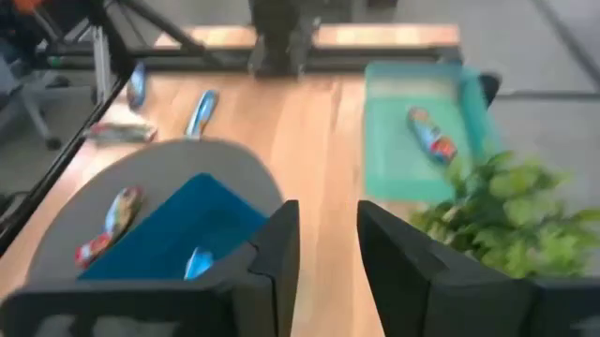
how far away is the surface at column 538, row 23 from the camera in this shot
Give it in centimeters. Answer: ~219.1 centimeters
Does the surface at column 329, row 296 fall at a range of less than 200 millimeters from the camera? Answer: nope
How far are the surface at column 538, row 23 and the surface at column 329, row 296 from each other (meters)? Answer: ~2.778 meters
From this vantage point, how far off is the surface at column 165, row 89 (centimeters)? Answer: ~65.4 centimeters
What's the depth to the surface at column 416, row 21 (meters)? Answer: ~2.335 meters
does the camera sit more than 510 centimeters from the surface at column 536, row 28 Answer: nope
